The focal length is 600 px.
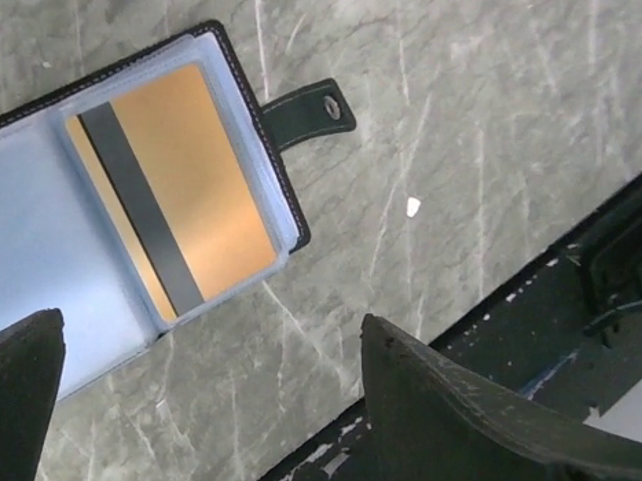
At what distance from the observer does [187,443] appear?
10.05 inches

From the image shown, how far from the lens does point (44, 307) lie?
7.88 inches

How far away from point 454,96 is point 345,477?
20.2cm

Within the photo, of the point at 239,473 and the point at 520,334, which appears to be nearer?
the point at 239,473

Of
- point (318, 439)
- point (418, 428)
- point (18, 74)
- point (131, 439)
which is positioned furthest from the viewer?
point (318, 439)

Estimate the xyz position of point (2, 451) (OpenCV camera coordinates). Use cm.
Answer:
(-5.9, 3.9, 10.1)

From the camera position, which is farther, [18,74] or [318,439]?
[318,439]

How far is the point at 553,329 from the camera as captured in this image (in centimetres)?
37.9

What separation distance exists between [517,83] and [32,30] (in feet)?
0.817

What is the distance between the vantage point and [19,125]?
19.1 centimetres

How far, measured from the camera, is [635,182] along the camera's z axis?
0.420 meters

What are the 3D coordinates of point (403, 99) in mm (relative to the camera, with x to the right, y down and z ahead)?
(39, -68, 298)

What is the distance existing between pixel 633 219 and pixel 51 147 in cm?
35.4

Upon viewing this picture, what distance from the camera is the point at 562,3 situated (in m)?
0.352

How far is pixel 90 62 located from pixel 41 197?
0.056 meters

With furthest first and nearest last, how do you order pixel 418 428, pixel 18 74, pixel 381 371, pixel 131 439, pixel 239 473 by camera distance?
pixel 239 473 > pixel 131 439 > pixel 18 74 > pixel 381 371 > pixel 418 428

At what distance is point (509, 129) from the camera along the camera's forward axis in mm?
340

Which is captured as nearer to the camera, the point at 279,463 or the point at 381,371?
the point at 381,371

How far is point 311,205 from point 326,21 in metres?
0.082

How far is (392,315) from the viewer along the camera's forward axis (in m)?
0.311

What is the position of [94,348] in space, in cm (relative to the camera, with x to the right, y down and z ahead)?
(-8.4, 4.0, 21.0)

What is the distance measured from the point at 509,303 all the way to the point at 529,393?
6.0 centimetres

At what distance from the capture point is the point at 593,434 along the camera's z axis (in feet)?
0.270
